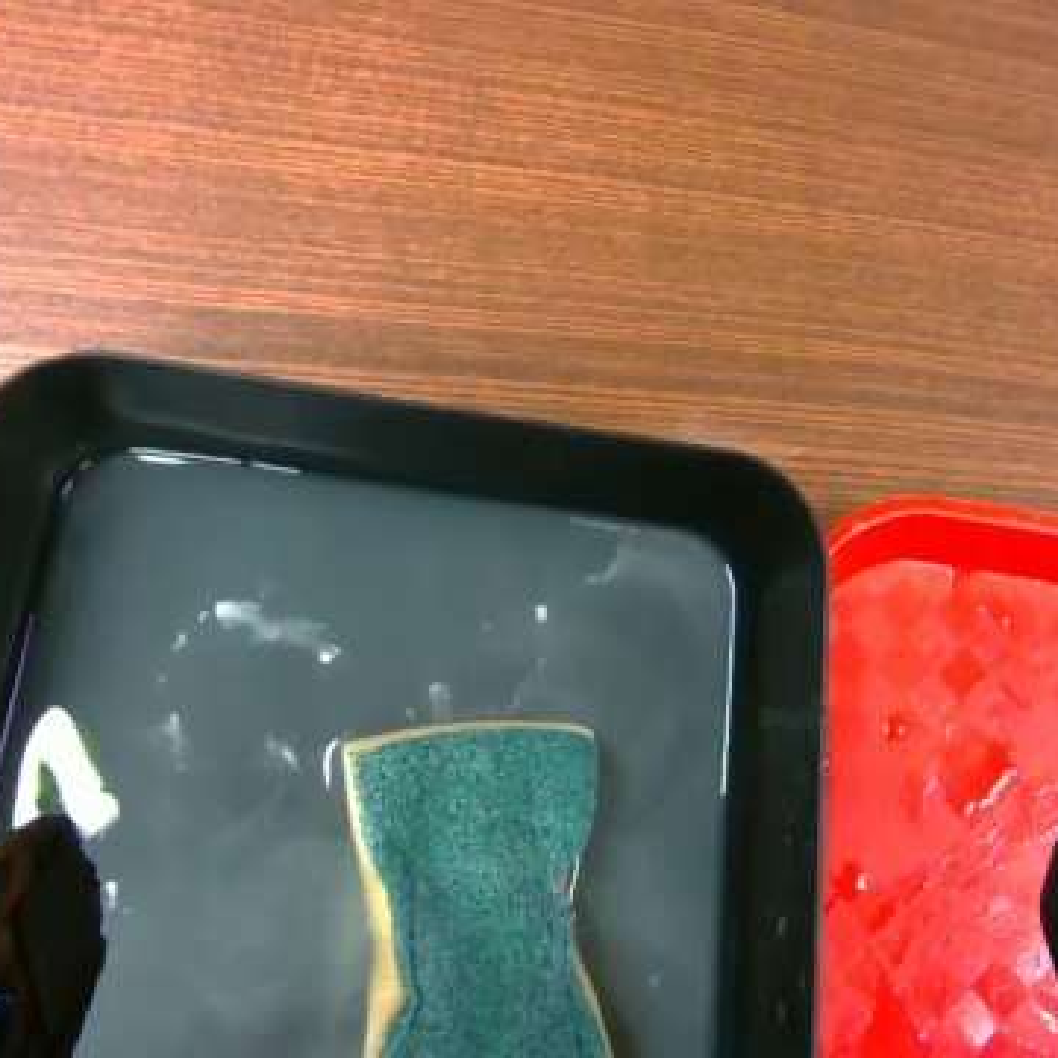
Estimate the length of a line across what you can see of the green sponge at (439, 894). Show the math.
Actual span ≈ 4.5 cm
Endpoints: (369, 898), (571, 888)
Span in pixels = √((571 − 369)² + (898 − 888)²) = 202 px
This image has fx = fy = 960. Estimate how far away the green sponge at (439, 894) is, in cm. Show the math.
Depth = focal length × actual span ÷ span in pixels = 960 × 4.5 ÷ 202 = 21.4 cm
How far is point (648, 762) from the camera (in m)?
0.24
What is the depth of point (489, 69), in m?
0.28
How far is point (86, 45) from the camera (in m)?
0.26
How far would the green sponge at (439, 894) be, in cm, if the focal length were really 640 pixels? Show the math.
Depth = focal length × actual span ÷ span in pixels = 640 × 4.5 ÷ 202 = 14.3 cm
